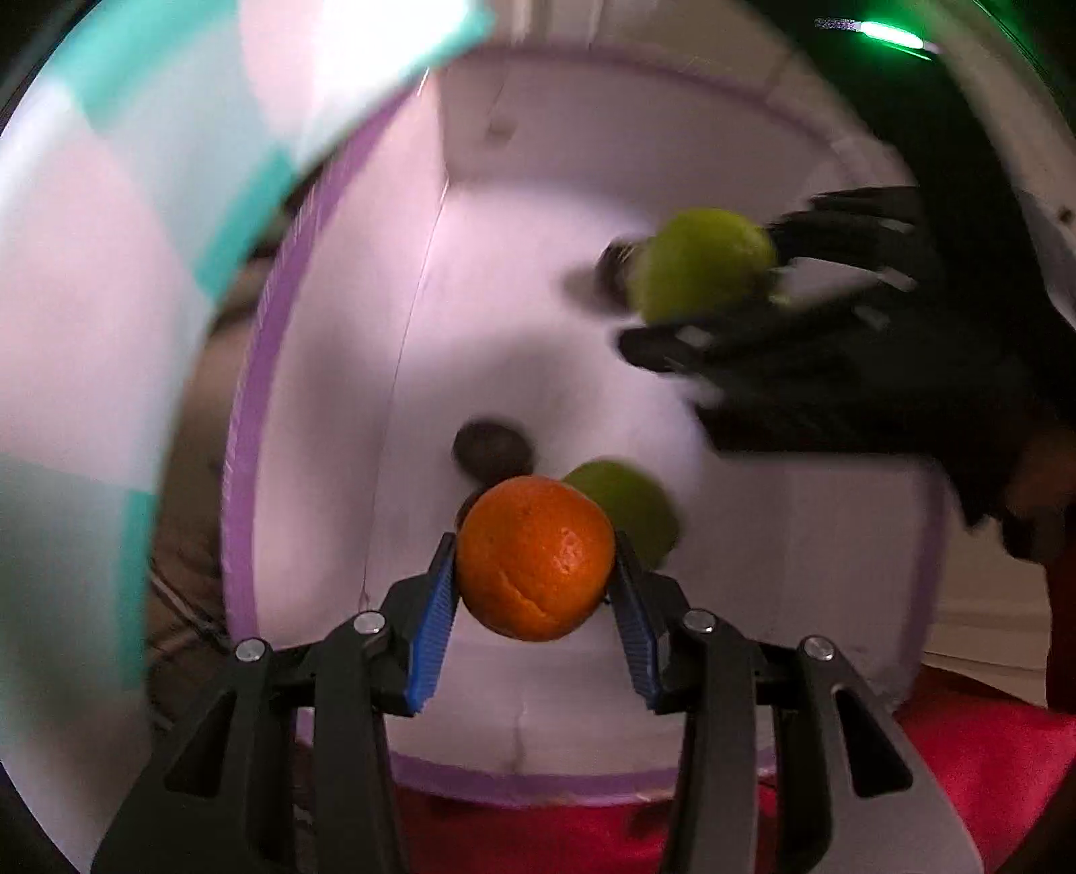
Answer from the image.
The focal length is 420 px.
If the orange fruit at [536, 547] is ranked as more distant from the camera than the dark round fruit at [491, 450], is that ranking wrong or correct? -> wrong
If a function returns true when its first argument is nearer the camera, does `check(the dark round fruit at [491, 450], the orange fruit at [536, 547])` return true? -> no
